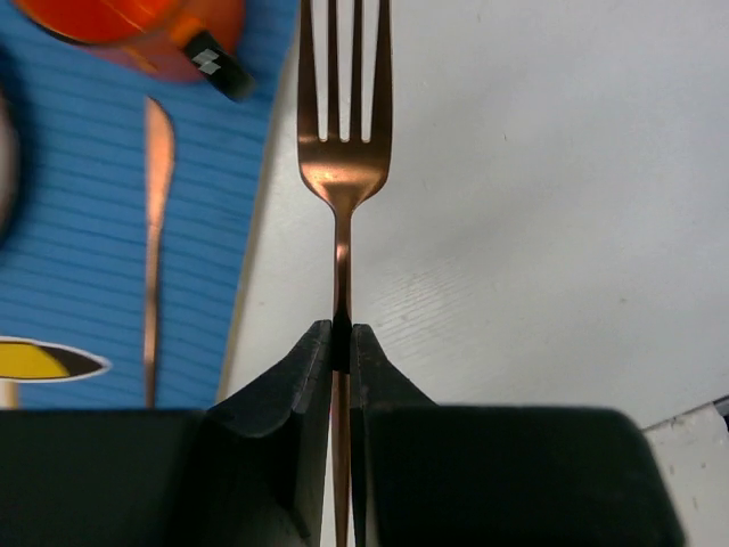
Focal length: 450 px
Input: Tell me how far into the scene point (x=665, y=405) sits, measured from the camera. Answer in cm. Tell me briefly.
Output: The depth of point (x=665, y=405) is 30.0 centimeters.
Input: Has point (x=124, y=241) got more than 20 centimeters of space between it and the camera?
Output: Yes.
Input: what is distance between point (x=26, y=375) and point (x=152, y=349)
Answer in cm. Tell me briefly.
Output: The distance from point (x=26, y=375) to point (x=152, y=349) is 9.2 centimeters.
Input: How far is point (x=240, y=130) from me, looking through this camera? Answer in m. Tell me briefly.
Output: The distance between the lens and point (x=240, y=130) is 0.255 meters.
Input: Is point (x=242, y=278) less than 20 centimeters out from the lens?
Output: No.
